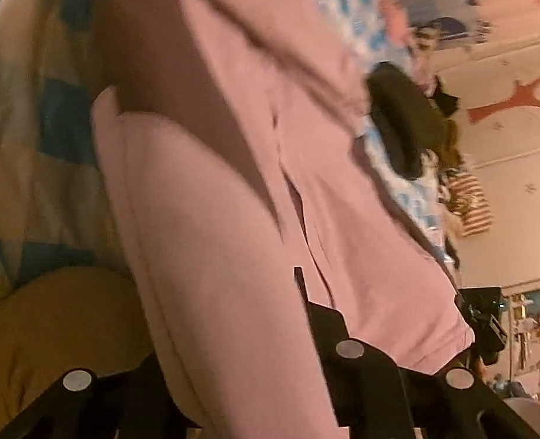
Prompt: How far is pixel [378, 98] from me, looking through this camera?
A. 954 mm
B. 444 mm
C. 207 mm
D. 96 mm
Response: A

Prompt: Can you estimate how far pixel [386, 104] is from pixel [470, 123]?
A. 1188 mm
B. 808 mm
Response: A

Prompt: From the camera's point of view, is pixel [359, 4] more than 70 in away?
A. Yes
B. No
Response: B

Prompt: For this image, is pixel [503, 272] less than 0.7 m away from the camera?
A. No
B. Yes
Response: A

